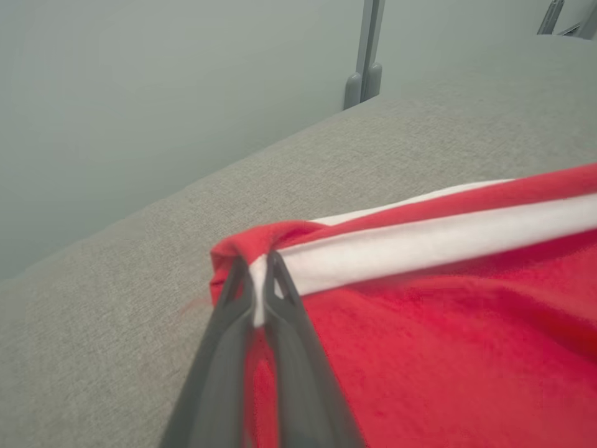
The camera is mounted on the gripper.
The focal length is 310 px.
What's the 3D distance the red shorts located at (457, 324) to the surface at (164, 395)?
14.3 cm.
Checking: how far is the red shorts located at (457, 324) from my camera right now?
16.3 cm.
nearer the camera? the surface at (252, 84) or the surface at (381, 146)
The surface at (381, 146).
